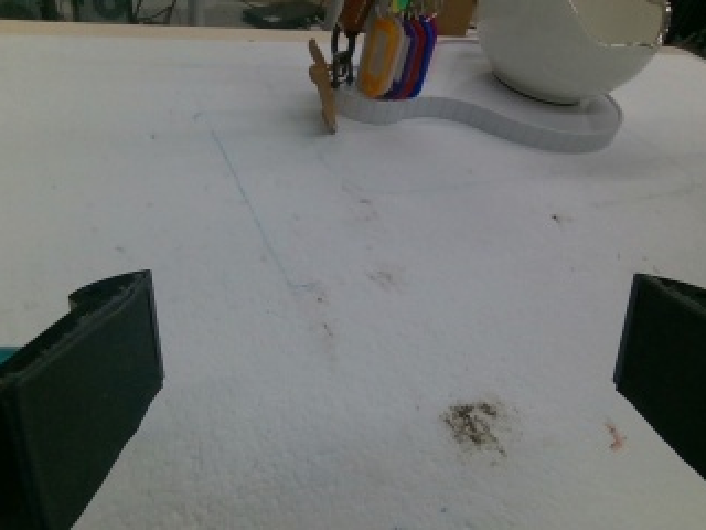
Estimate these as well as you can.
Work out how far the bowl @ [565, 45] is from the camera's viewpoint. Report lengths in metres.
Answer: 0.323 m.
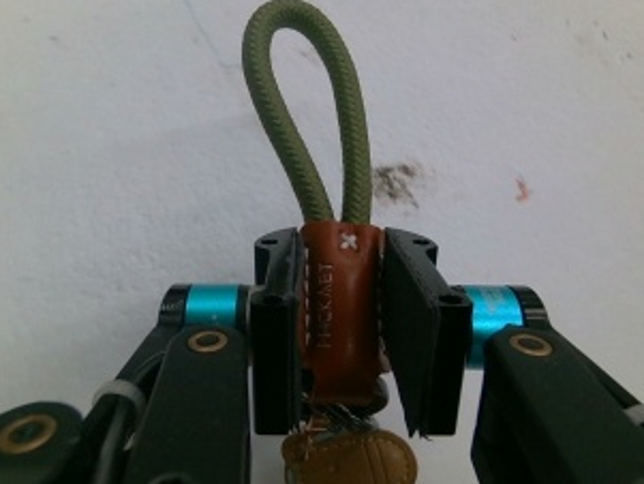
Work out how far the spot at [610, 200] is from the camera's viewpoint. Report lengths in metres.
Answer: 0.203 m.
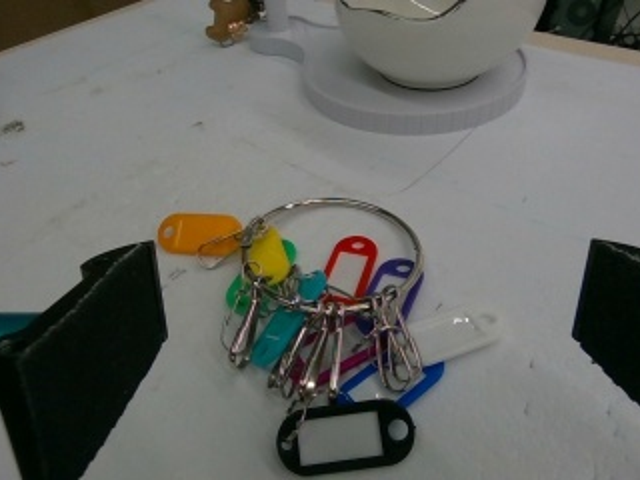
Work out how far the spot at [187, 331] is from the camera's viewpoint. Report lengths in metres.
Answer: 0.194 m.
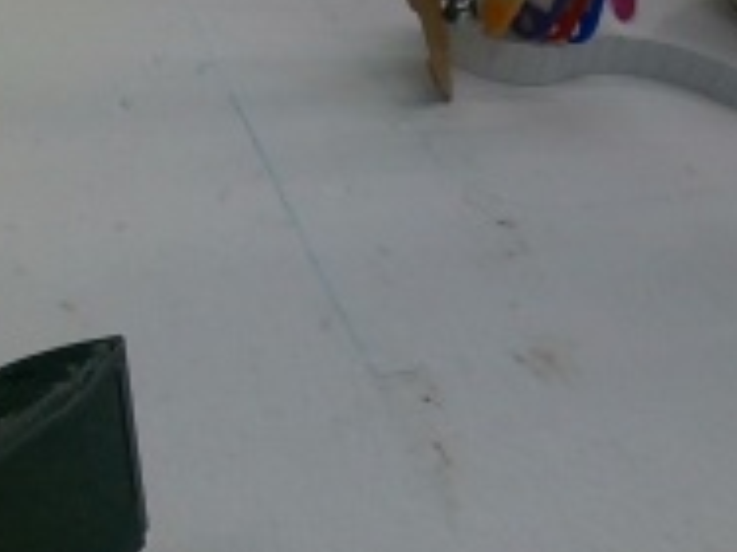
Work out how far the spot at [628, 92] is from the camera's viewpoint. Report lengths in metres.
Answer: 0.330 m.
